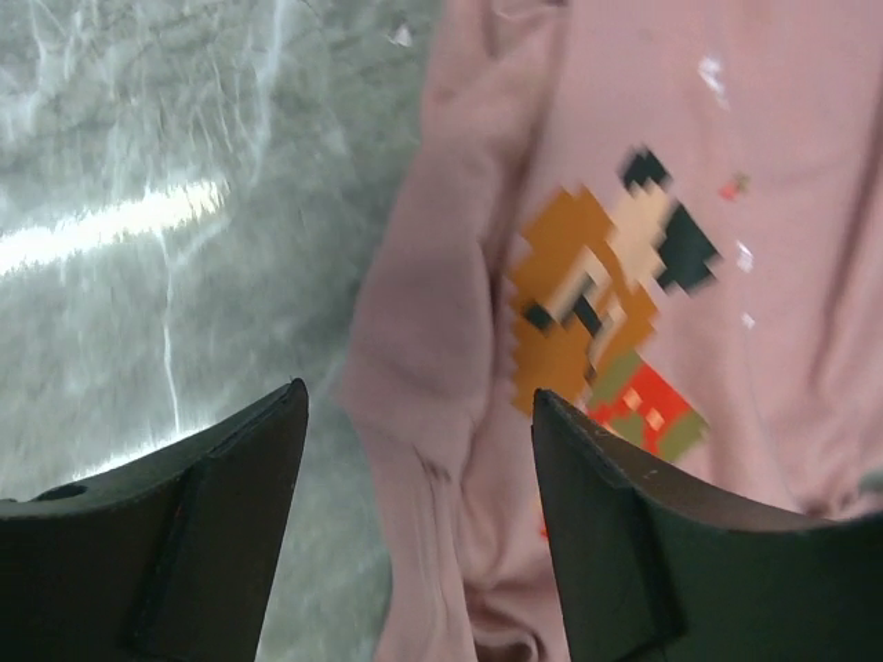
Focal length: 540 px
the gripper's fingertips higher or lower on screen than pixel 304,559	higher
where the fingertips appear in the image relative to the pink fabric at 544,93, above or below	below
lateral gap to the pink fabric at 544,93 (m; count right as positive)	+0.039
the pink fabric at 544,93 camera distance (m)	0.176
